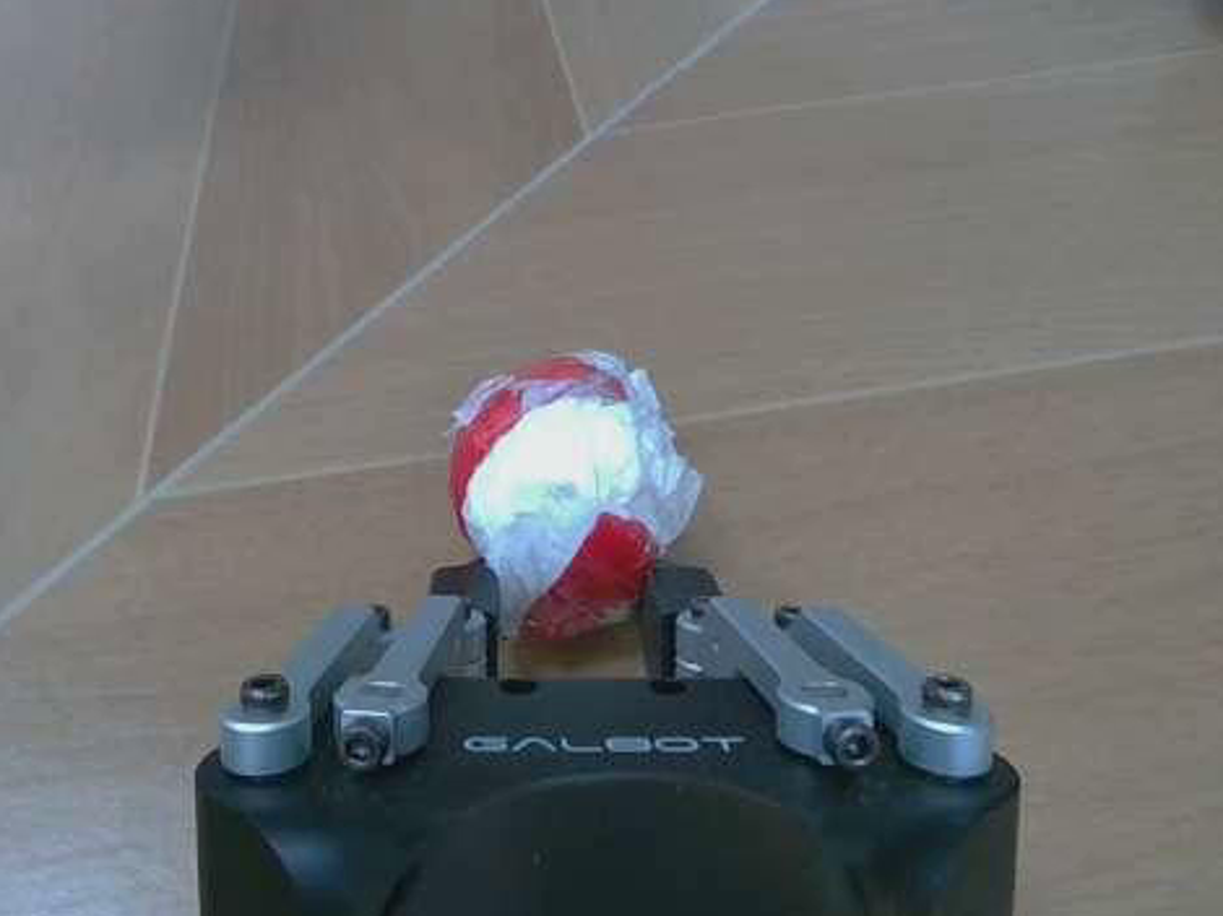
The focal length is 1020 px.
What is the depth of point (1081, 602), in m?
0.220
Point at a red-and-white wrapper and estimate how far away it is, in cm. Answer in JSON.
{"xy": [571, 480], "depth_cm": 19.1}
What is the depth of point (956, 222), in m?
0.314
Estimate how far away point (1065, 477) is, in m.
0.243
